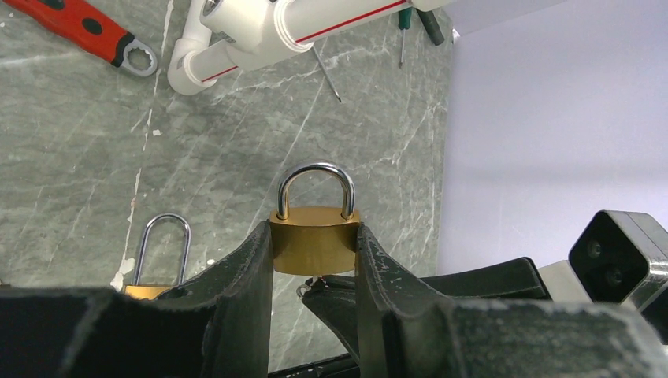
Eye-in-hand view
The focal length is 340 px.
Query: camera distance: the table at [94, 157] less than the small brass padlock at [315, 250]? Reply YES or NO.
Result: NO
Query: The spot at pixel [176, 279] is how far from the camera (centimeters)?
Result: About 33.7 centimeters from the camera.
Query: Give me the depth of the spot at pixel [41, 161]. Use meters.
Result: I'd estimate 0.264 meters.
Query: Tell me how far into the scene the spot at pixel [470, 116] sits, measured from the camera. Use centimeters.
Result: Somewhere near 79.2 centimeters.
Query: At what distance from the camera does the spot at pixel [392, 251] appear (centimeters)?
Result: That's 61.0 centimeters.
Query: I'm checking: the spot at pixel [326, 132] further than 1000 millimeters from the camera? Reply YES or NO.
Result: NO
